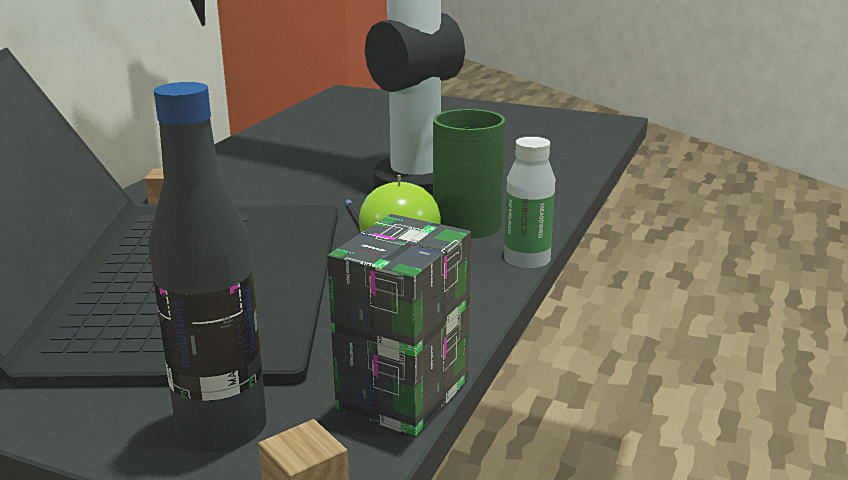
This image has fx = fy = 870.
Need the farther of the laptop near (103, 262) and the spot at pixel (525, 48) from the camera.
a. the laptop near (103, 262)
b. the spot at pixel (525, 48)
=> b.
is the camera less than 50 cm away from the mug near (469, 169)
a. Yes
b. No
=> b.
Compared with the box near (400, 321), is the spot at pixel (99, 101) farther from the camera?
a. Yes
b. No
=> a.
